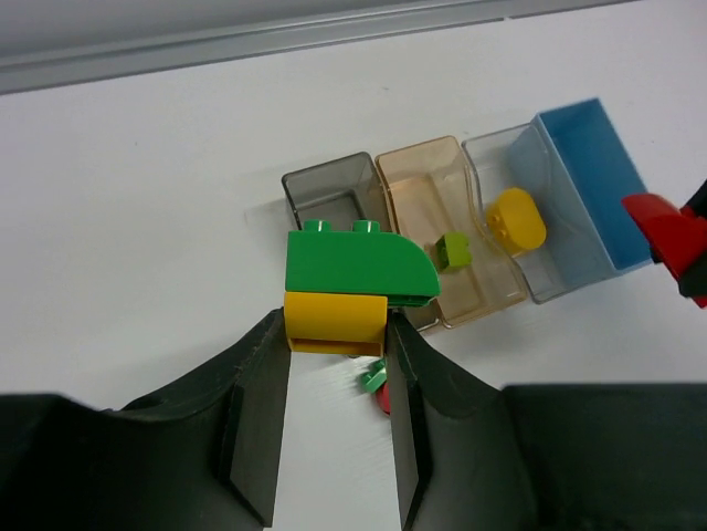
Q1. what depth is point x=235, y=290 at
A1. 39.1 centimetres

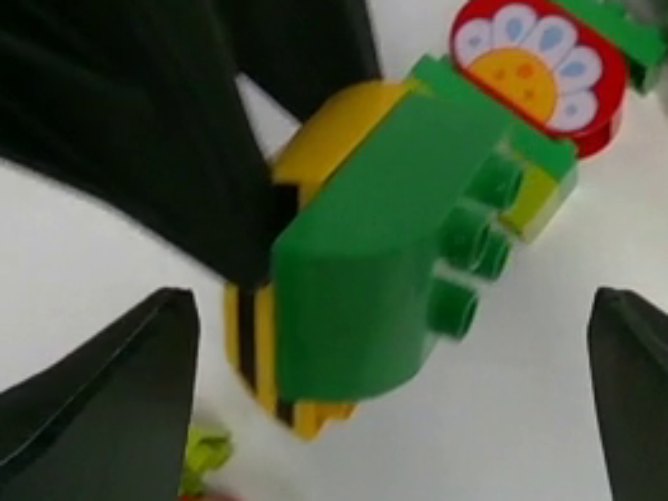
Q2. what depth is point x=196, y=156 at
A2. 14.6 centimetres

